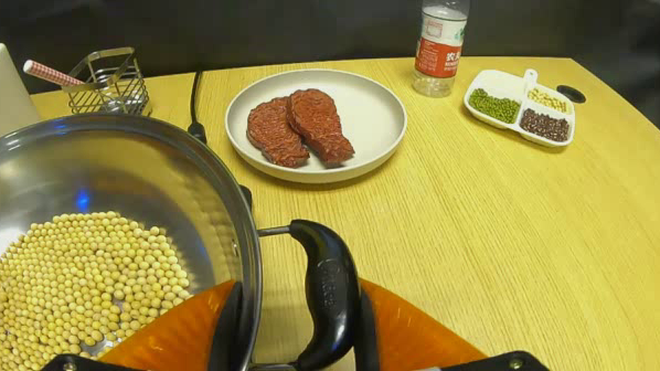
<question>What is the depth value of the spot at pixel (217,329)?</question>
<answer>It's 0.100 meters away.</answer>
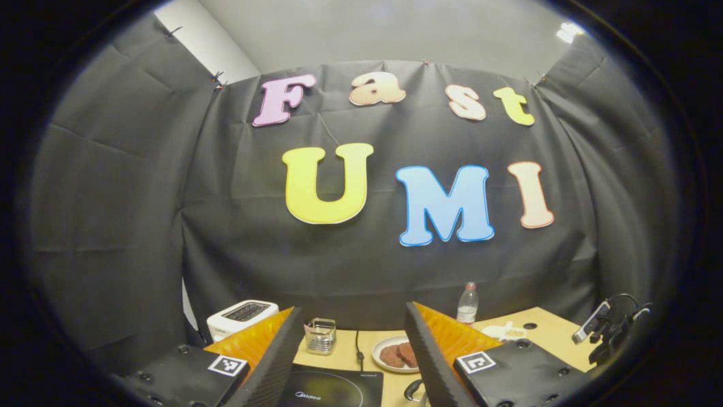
<question>What is the depth value of the spot at pixel (237,130)?</question>
<answer>It's 0.878 meters away.</answer>
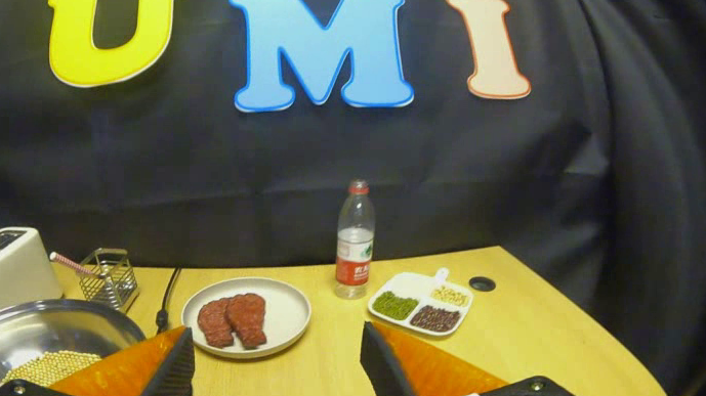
<question>What is the depth value of the spot at pixel (142,116)?</question>
<answer>It's 0.525 meters away.</answer>
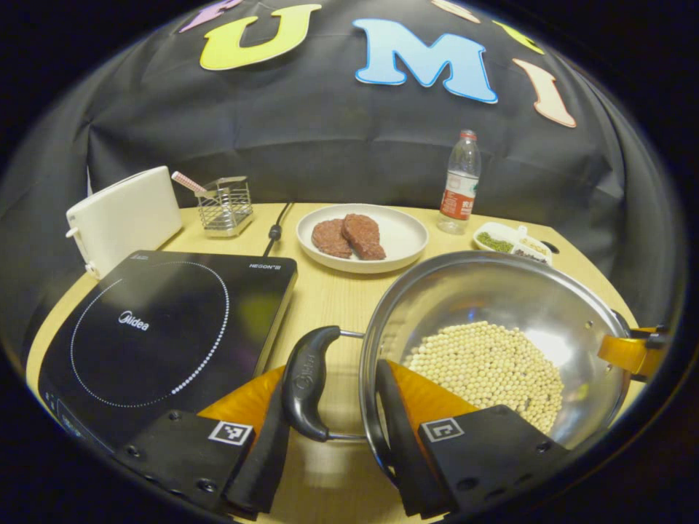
<question>What is the depth value of the spot at pixel (417,388)?</question>
<answer>It's 0.100 meters away.</answer>
